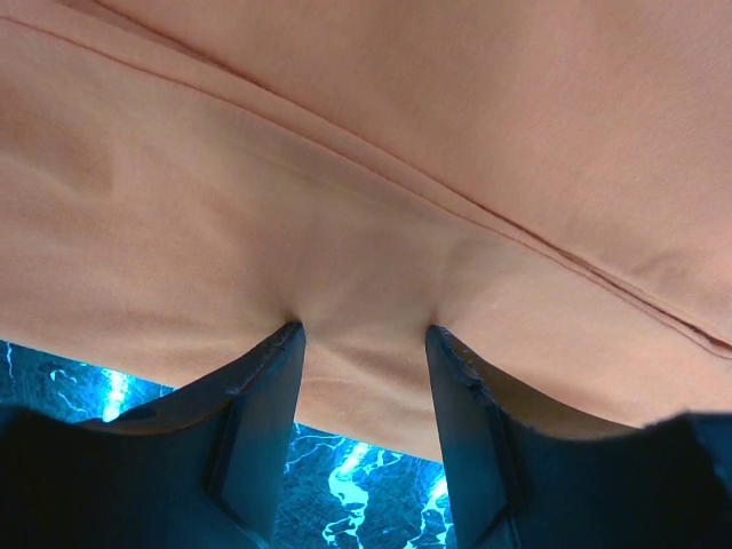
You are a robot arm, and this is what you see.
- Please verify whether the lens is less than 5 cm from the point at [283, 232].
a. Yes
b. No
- b. No
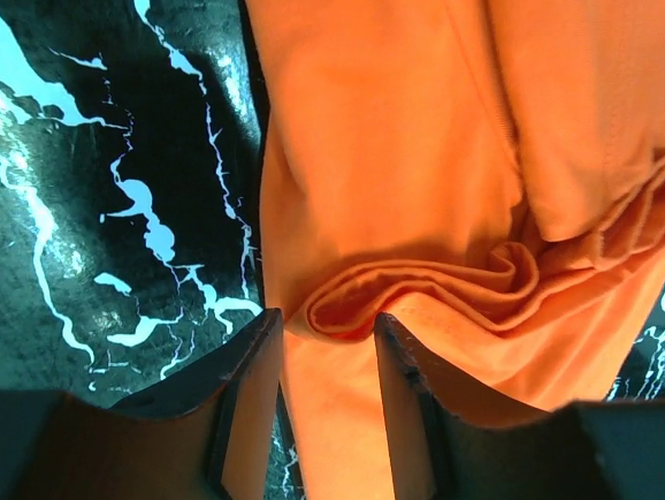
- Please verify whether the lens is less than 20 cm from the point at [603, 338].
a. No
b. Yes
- a. No
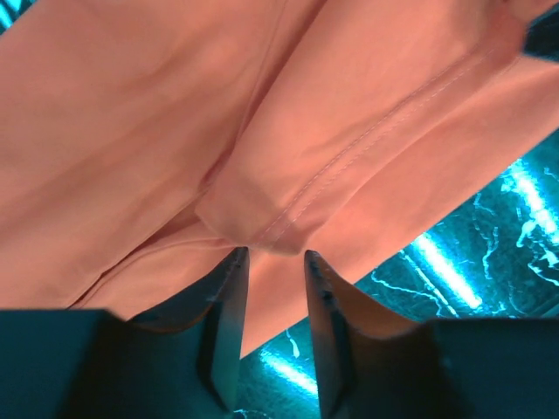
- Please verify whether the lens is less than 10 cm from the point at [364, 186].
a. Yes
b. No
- b. No
